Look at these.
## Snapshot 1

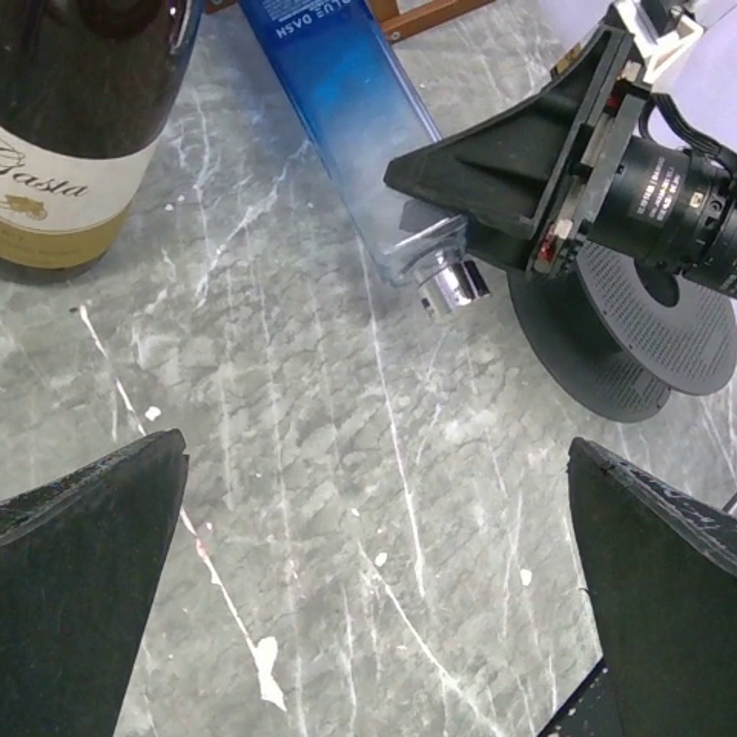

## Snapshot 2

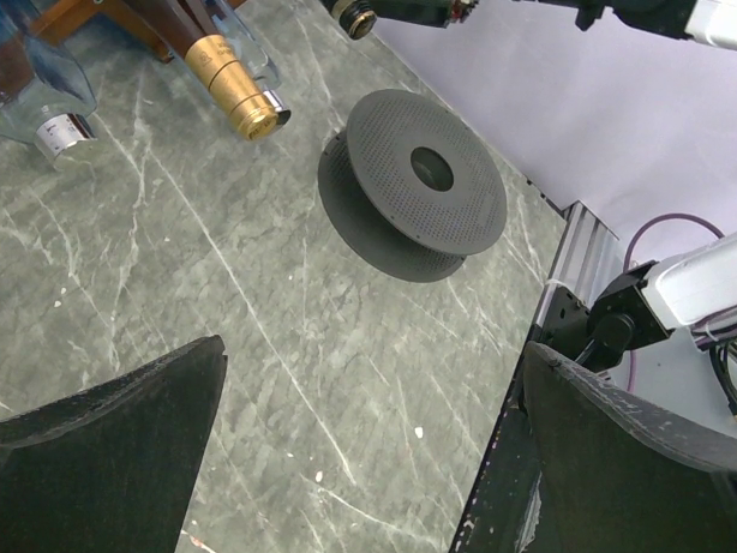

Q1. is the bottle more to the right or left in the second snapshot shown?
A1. left

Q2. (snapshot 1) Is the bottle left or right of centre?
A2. left

